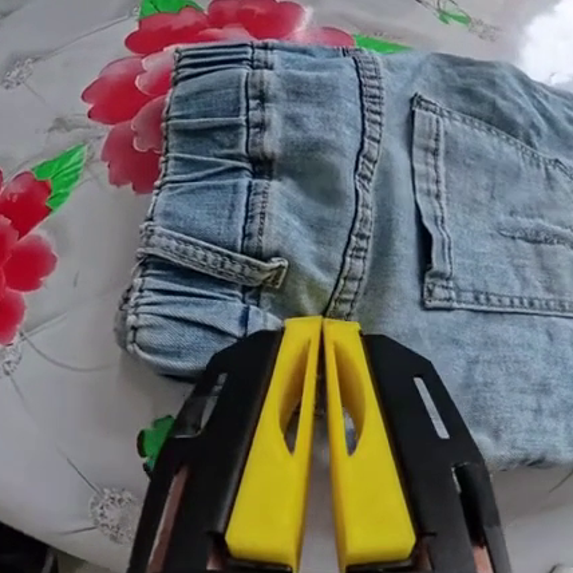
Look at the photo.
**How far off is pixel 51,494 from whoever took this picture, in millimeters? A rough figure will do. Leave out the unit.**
155

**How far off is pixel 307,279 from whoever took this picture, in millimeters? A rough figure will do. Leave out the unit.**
158

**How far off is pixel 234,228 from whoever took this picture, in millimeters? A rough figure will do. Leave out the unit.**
159

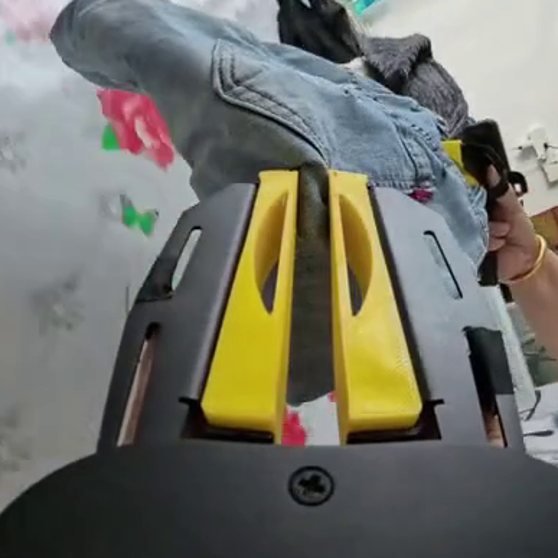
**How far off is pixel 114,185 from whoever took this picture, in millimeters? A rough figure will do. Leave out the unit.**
354

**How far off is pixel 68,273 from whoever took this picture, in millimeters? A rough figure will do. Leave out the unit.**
294

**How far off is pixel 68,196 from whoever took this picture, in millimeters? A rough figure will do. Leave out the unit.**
308

